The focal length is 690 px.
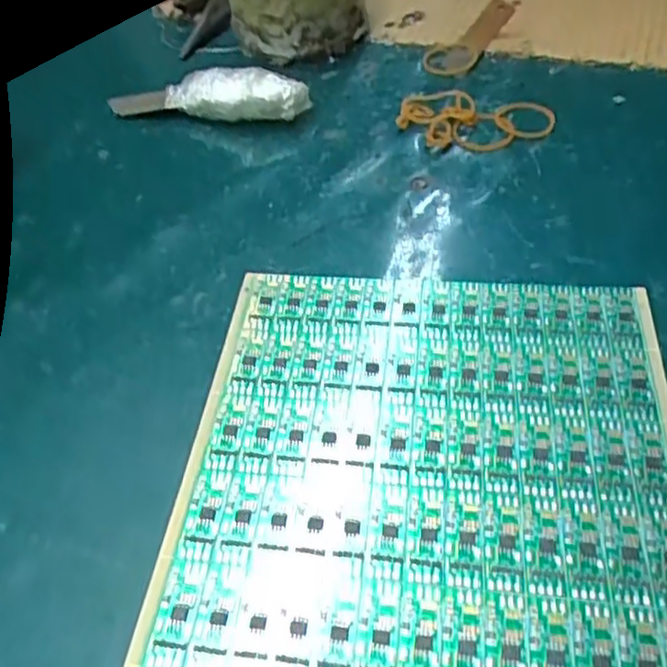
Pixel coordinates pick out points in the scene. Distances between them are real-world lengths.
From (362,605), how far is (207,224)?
196 millimetres

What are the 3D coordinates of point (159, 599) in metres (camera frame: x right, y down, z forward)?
(-0.053, 0.081, 0.209)

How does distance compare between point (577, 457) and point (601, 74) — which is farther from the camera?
point (601, 74)

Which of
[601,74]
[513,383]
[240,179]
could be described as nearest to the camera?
[513,383]

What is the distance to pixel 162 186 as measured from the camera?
35.2 cm

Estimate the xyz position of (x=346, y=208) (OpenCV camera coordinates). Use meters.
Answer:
(0.006, -0.061, 0.332)

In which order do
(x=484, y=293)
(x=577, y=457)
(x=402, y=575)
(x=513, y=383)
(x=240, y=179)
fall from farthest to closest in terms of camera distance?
1. (x=240, y=179)
2. (x=484, y=293)
3. (x=513, y=383)
4. (x=577, y=457)
5. (x=402, y=575)

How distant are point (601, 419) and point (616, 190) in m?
0.136

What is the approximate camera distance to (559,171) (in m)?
0.339

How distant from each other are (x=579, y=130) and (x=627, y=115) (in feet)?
0.101

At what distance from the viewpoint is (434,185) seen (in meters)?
0.334

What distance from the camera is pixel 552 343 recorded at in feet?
0.865

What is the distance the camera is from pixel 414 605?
0.202 m

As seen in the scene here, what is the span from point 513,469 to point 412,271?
10.3 cm

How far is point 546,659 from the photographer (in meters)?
0.189

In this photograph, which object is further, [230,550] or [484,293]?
[484,293]

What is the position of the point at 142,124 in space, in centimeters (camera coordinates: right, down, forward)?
(-10.9, -11.9, 39.3)

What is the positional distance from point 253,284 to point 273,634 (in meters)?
0.147

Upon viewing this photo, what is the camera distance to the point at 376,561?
0.694 ft

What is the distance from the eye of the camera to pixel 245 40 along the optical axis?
0.431 m

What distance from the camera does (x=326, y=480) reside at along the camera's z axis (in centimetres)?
23.1

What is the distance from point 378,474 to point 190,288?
0.406 feet

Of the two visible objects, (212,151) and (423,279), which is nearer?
(423,279)
